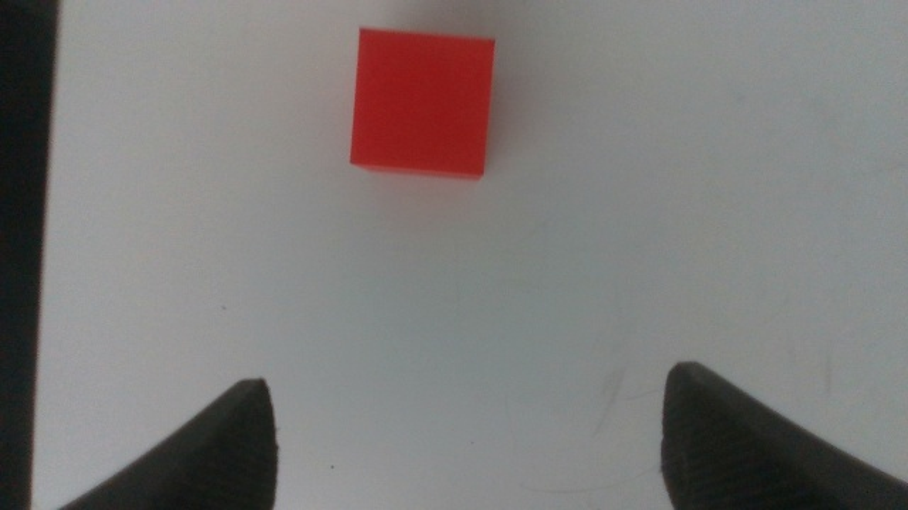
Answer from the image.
Looking at the red cube at column 423, row 98, how wide is it?
1. 3 cm
2. 7 cm
3. 5 cm
3
How far does the camera sit from the red cube at column 423, row 98?
1. 49 cm
2. 235 cm
3. 108 cm
4. 23 cm
4
How far is the red cube at column 423, row 98 away from the dark strip at column 21, row 255?
1. 20 cm
2. 13 cm
1
